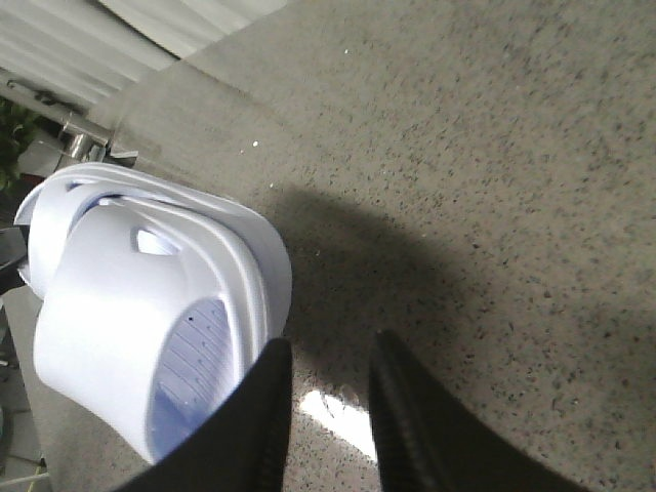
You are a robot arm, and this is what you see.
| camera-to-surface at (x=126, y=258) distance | 21.9 cm |
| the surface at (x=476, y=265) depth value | 26.2 cm |
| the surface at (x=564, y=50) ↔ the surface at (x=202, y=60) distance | 64.2 cm |
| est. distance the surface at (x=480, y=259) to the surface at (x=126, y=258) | 17.1 cm |
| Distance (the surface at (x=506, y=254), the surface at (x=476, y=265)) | 1.8 cm |
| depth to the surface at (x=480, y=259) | 26.1 cm |
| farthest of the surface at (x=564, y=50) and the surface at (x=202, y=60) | the surface at (x=202, y=60) |
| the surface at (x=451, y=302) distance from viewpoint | 26.5 cm |
